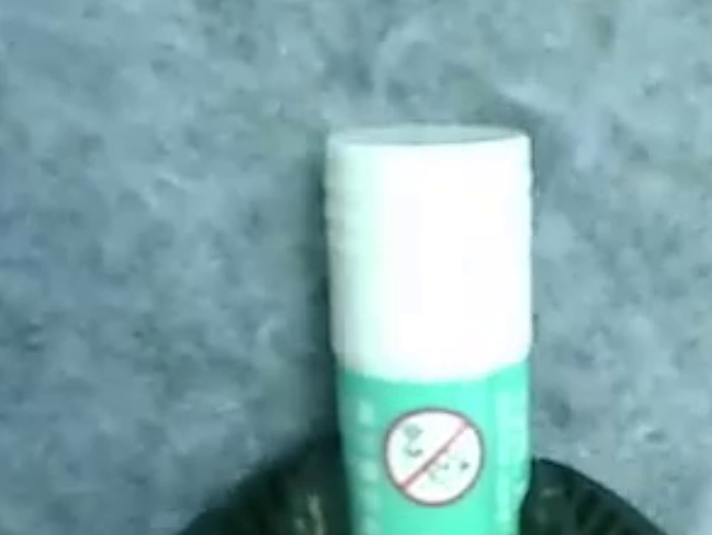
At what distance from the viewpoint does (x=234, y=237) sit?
4.71 inches

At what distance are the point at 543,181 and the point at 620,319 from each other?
0.059ft

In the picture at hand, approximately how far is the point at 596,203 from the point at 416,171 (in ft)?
0.084

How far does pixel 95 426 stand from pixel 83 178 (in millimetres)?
28

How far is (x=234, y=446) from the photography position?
0.416 ft

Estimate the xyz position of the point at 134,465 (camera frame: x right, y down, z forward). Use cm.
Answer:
(-2.5, 2.3, 12.9)

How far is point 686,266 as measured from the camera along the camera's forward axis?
0.116 m

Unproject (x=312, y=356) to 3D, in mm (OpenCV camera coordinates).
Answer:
(-5, 10, 123)

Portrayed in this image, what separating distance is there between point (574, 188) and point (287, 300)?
1.32 inches

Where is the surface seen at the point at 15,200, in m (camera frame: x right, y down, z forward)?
(-0.035, -0.007, 0.121)

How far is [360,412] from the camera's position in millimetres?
109

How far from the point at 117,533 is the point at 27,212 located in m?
0.039

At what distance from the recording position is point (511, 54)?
11.1 centimetres

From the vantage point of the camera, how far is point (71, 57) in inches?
4.56

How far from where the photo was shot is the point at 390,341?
104 mm

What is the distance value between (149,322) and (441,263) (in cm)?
3.8

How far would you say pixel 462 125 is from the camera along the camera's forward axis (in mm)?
114

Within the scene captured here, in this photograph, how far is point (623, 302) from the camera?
118 millimetres
